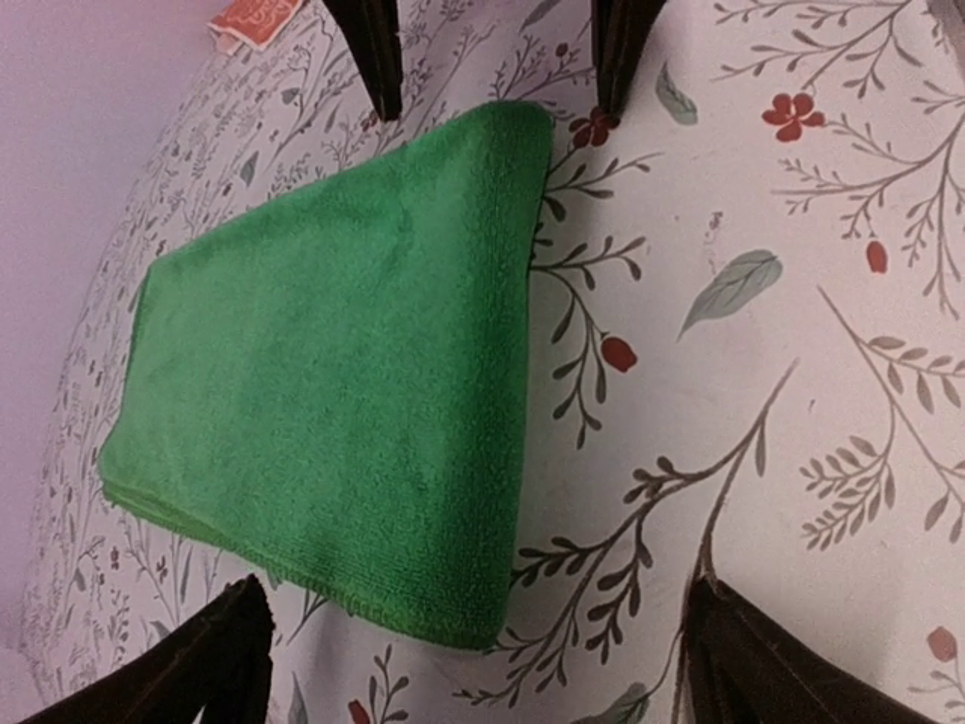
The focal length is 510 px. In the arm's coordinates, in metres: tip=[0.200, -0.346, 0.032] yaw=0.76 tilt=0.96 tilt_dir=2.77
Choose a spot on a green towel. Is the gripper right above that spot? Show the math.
Green towel: at (323, 418)
Spot straight below the gripper: (538, 603)
Offset right in the picture ≈ -0.064 m
Offset up in the picture ≈ 0.054 m
Picture right, in the arm's axes = (cos(yaw), sin(yaw)) = (cos(0.76), sin(0.76)) = (0.725, 0.689)
Picture up, in the arm's axes = (-sin(yaw), cos(yaw)) = (-0.689, 0.725)
Move = offset right × picture right + offset up × picture up = -0.064 × (0.725, 0.689) + 0.054 × (-0.689, 0.725) = (-0.084, -0.005) m
New position = tip + move = (0.200, -0.346) + (-0.084, -0.005) = (0.116, -0.351) m
Distance to move = √((-0.084)² + (-0.005)²) = 0.084 m
Lined up (within 0.02 m)? 0.084 ≥ 0.02, so no
